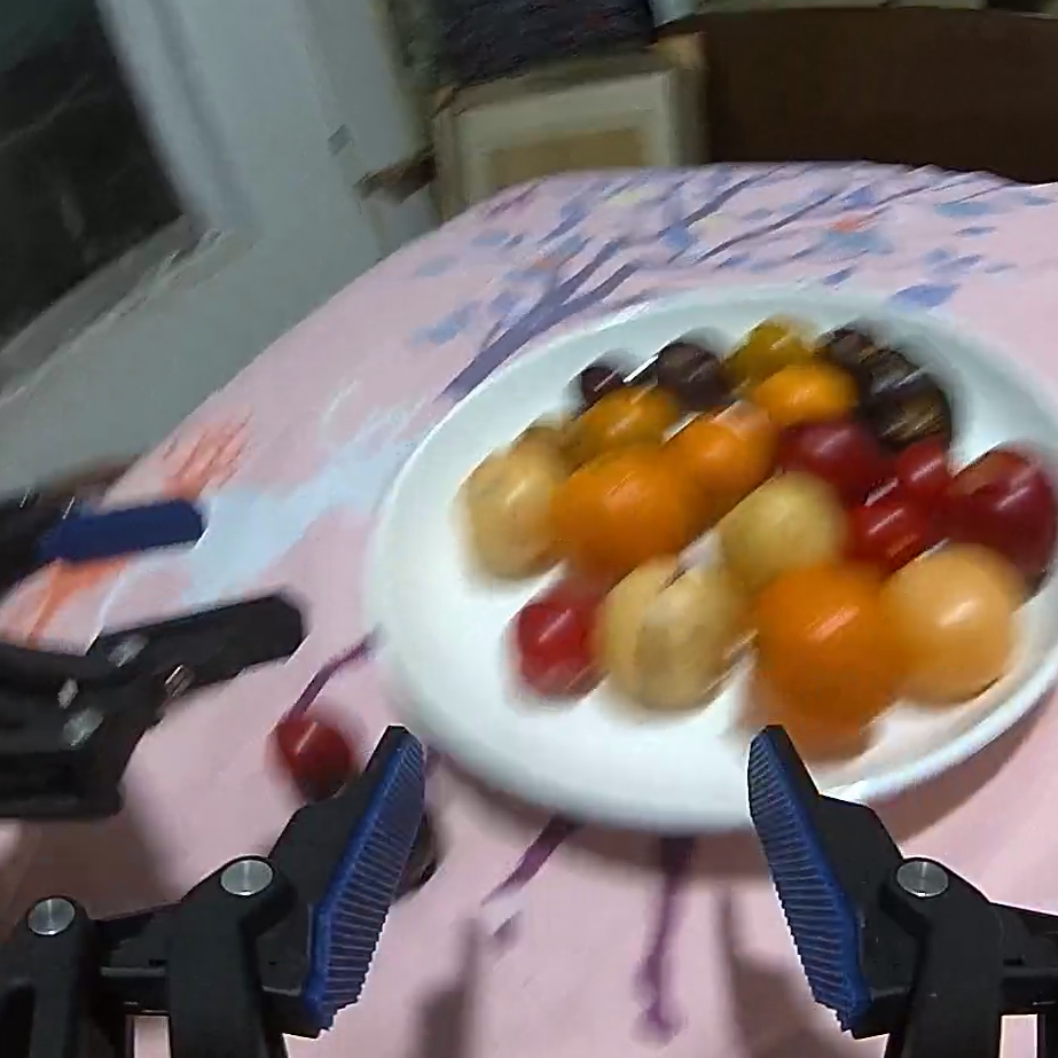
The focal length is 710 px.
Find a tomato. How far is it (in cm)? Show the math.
Location: (556, 663)
Endpoints: (555, 587), (555, 697)
Size in the image = 697 - 587 = 110 px
Actual size ~ 3.3 cm
Depth = focal length * actual size / size in the image = 710 * 3.3 / 110 = 21.3 cm
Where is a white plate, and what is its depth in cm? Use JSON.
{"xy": [606, 761], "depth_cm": 19.4}
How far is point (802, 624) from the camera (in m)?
0.163
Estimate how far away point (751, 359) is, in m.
0.278
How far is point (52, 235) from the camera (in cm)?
94.5
